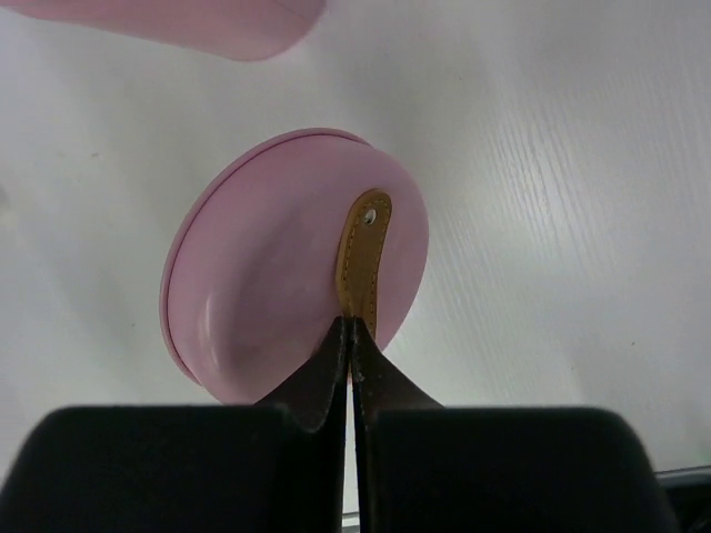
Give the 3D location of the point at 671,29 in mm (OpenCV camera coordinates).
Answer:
(157, -118, 213)

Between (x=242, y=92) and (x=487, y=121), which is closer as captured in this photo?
(x=487, y=121)

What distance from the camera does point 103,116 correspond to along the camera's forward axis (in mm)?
290

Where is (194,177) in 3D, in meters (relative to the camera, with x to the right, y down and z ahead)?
(-0.107, -0.061, 0.292)

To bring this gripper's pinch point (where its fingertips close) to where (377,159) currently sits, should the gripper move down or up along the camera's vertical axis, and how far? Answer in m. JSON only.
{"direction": "up", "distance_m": 0.058}

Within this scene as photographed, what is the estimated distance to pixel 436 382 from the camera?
30.9cm

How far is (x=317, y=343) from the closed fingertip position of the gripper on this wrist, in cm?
1.9

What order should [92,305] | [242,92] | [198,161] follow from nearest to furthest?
[242,92] < [198,161] < [92,305]

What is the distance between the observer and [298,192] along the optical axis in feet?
0.460

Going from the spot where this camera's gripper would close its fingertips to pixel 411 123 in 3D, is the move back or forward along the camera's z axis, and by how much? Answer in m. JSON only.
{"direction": "forward", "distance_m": 0.103}

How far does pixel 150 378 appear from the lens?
14.32 inches

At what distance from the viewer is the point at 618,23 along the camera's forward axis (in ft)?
0.709

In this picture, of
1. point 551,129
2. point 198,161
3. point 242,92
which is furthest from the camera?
point 198,161

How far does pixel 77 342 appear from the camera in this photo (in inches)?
14.43

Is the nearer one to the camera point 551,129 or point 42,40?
point 551,129

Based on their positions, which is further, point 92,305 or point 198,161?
point 92,305

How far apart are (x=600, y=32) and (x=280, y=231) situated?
200mm

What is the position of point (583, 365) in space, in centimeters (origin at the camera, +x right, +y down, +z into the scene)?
(15.1, 6.4, 28.2)

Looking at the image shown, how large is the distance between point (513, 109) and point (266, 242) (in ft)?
0.565

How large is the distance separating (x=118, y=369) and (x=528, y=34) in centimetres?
38.7

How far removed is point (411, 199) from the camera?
159 millimetres

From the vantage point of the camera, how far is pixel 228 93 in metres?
0.268

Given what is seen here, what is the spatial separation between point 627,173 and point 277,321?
21.1 centimetres

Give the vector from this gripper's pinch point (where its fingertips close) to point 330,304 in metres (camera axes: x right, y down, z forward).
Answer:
(-0.006, -0.007, 0.009)

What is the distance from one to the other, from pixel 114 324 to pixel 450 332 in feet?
0.873

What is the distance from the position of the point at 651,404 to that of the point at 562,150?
0.179 metres

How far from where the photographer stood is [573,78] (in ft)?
0.747
